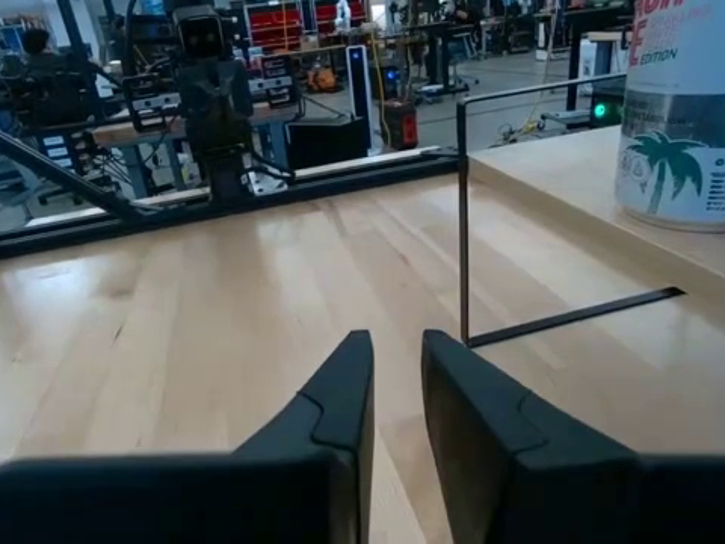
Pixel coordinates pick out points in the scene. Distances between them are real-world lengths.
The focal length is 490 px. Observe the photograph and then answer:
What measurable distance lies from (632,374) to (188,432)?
29.2 cm

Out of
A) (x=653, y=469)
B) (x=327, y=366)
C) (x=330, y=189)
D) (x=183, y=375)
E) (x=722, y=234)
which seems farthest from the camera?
(x=330, y=189)

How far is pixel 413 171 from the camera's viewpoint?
72.3 centimetres

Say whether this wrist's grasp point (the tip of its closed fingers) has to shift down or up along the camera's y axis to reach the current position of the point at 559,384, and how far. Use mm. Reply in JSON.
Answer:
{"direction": "down", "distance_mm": 55}

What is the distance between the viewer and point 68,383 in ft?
1.221

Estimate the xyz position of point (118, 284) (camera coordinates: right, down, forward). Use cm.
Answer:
(-26.2, 1.4, 51.6)

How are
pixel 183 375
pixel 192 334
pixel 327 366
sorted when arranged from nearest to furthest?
pixel 327 366
pixel 183 375
pixel 192 334

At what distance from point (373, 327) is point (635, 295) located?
213 mm

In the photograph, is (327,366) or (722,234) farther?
(722,234)

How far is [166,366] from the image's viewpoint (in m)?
0.380

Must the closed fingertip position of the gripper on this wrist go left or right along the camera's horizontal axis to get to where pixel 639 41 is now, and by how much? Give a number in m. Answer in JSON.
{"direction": "right", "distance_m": 0.100}

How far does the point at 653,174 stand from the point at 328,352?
0.251 m

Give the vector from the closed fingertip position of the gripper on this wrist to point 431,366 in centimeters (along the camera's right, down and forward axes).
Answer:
(0.6, 0.0, -1.5)

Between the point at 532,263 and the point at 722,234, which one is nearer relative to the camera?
the point at 722,234

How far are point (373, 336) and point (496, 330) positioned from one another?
0.094 m

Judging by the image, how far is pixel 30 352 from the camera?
1.358 ft

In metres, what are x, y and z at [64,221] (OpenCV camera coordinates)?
(-0.422, -0.071, 0.674)

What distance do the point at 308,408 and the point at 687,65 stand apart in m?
0.188

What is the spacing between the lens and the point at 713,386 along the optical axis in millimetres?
307

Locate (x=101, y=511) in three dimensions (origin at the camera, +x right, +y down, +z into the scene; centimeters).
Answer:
(-2.0, 1.8, 3.6)

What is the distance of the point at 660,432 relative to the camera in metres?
0.280

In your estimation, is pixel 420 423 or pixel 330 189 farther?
pixel 330 189

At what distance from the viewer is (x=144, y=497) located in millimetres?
35

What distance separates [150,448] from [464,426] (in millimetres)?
288

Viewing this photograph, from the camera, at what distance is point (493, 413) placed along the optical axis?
0.225 feet

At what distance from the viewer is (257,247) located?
1.847 ft

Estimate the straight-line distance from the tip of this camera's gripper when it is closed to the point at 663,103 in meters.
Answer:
0.154
